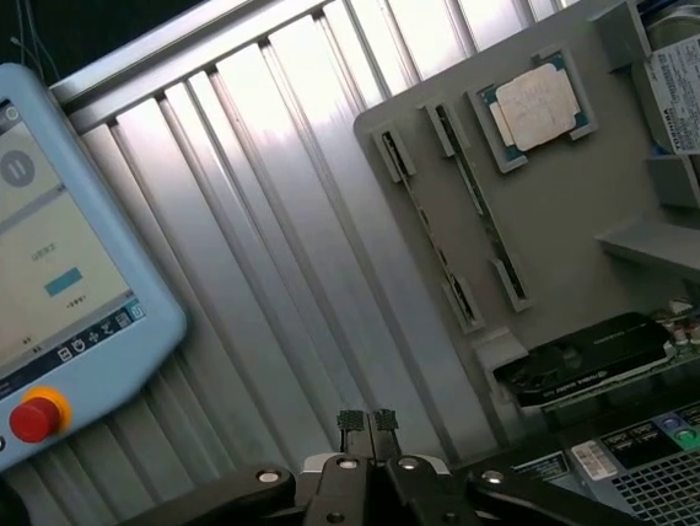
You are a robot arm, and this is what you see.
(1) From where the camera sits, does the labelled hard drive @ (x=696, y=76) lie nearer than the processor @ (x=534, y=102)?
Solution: yes
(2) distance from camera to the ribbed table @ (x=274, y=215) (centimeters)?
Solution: 34.1 centimeters
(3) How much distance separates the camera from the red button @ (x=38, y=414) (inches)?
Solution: 12.3 inches
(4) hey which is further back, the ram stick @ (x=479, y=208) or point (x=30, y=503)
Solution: point (x=30, y=503)
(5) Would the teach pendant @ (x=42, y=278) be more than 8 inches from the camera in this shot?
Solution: yes
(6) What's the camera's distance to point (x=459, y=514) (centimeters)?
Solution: 8.5 centimeters
